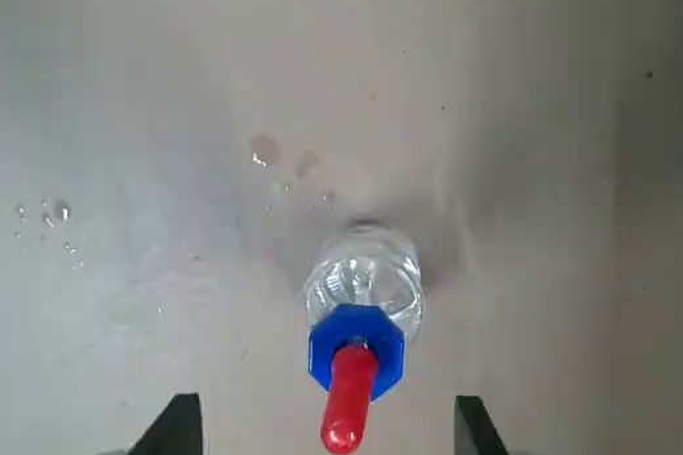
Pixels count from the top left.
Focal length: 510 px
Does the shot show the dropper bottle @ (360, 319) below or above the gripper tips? above
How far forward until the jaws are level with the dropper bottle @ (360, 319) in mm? approximately 29 mm
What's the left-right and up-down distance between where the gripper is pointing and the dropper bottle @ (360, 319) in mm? right: 9 mm, then up: 19 mm
